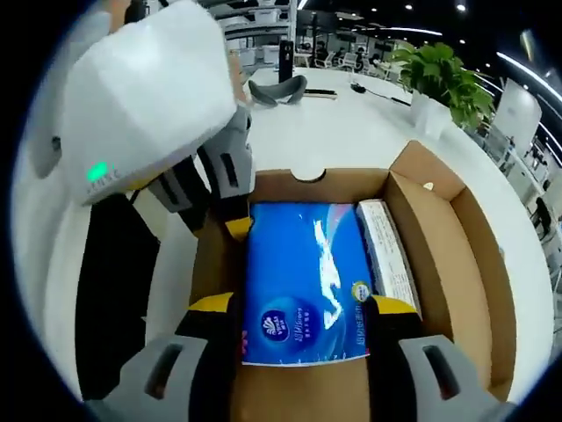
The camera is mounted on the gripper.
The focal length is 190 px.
Camera distance of the white table at [351, 132], in cm? Digits only.
Answer:
38.5
Less than 13 cm from the camera: is that where the point at [214, 307] is?
Answer:
yes
Depth reading at the point at [419, 183], in cm? Digits only.
Answer:
16.8
I'd like to know which is nearer the camera: the slim white pack at [386, 251] or the point at [386, 146].
Answer:
slim white pack at [386, 251]
I want to know how far the point at [414, 88] is from the camera. (Unit: cm) Digits only.
Answer:
38.7
how far between the white table at [351, 132] and the slim white pack at [386, 251]
(Unit: cm) Digits only.
Answer:
34.1
the depth at the point at [253, 170], in cm? Digits only.
Answer:
11.7
Which is nearer in depth, the point at [213, 301] or the point at [415, 265]?
Answer:
point at [213, 301]
